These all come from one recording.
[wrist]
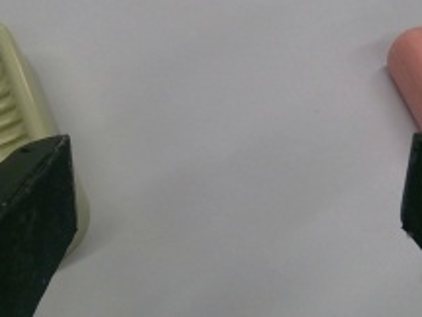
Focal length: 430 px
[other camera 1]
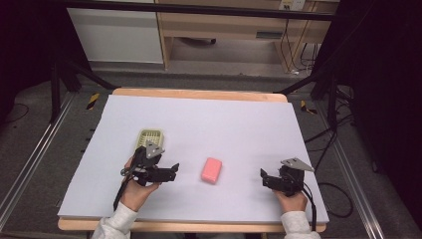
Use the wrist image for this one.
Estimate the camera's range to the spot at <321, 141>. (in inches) 8.1 inches
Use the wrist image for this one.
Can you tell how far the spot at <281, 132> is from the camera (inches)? 8.2 inches
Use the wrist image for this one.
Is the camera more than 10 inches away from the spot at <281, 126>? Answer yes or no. no
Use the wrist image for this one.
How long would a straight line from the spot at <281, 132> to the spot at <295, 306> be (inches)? 3.1 inches
